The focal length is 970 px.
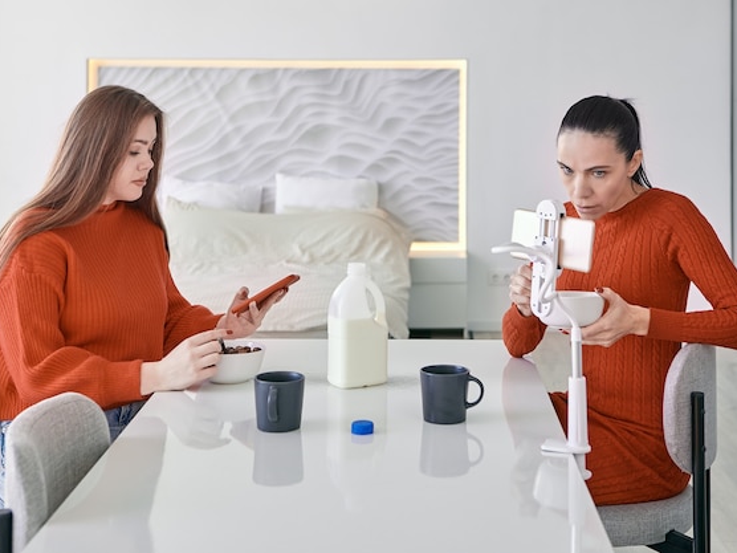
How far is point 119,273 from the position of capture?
6.35ft

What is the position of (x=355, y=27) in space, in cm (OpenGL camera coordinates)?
(-7, 146, -564)

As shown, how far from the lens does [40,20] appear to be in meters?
5.64

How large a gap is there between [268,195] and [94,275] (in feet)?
12.9

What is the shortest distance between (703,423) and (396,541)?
808mm

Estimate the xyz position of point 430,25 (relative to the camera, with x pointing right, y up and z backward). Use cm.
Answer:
(36, 146, -563)

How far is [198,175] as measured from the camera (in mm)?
5768

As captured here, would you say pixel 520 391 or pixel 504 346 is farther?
pixel 504 346

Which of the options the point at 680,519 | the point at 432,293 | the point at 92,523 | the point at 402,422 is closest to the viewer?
the point at 92,523

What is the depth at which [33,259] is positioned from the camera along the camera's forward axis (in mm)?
1749

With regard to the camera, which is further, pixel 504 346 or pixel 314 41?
pixel 314 41

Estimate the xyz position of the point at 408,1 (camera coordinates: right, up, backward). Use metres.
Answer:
(0.23, 1.59, -5.61)

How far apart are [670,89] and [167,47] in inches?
115

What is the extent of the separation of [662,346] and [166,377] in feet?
3.03

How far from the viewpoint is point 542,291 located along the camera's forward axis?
141 cm

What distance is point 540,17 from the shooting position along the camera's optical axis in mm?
5584

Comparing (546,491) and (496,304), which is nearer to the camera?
(546,491)

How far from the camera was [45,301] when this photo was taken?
1.72 metres

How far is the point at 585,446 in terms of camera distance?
1337 mm

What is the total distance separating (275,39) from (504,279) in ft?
6.39

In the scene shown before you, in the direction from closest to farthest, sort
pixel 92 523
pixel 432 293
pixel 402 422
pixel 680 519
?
pixel 92 523 → pixel 402 422 → pixel 680 519 → pixel 432 293

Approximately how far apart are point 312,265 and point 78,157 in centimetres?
290

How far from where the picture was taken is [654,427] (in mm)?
1831
